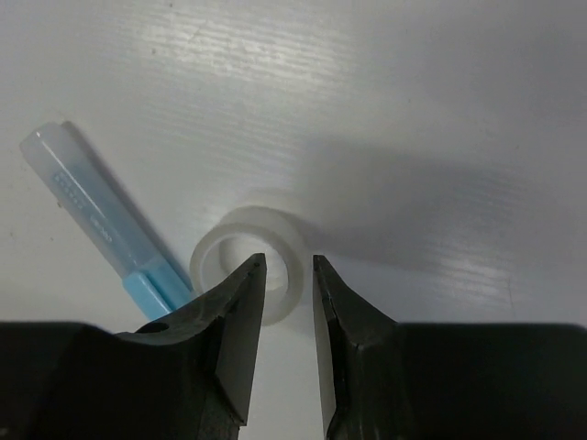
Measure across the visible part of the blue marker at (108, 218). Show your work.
True span ~ 2.2 cm
Opposite edges: (87, 235), (124, 206)
Apparent span = sqrt((124 - 87)**2 + (235 - 206)**2) = 47 px
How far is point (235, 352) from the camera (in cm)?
8.8
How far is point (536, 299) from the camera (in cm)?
14.6
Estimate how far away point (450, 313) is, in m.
0.156
